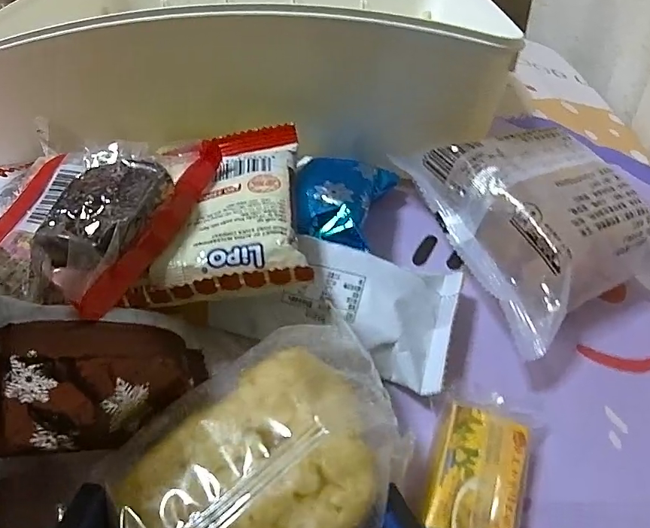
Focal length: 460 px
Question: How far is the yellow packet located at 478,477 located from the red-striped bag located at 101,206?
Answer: 13.8 cm.

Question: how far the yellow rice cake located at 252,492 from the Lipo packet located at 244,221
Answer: 8.3 cm.

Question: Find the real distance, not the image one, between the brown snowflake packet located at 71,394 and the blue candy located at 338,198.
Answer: 11.5 cm.

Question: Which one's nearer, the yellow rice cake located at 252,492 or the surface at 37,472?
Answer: The yellow rice cake located at 252,492.

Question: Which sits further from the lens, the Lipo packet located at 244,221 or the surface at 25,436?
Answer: The Lipo packet located at 244,221.

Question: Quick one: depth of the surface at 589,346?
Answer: 17.2 cm.

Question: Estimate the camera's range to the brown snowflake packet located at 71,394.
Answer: 10.3 cm.

